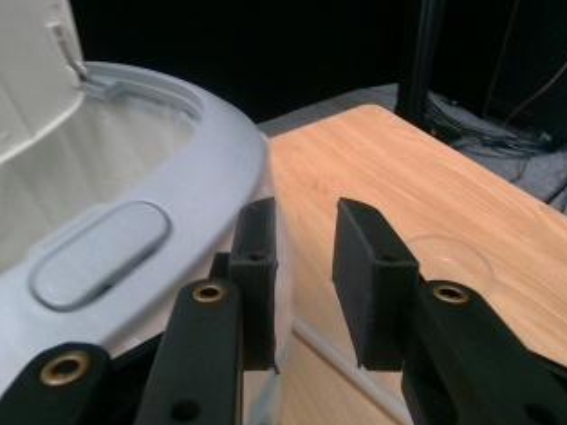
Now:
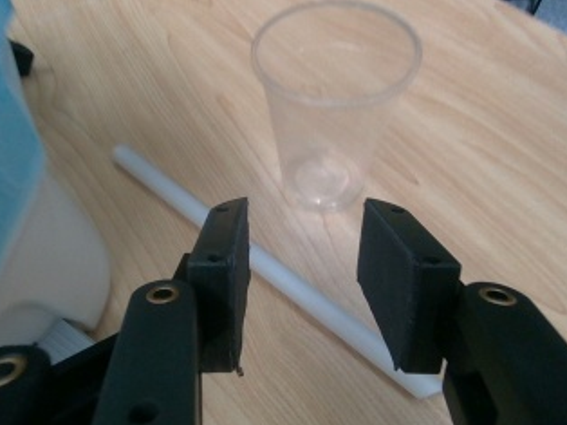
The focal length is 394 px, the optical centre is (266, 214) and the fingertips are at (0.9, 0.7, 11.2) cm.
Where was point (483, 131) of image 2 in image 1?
[538, 308]
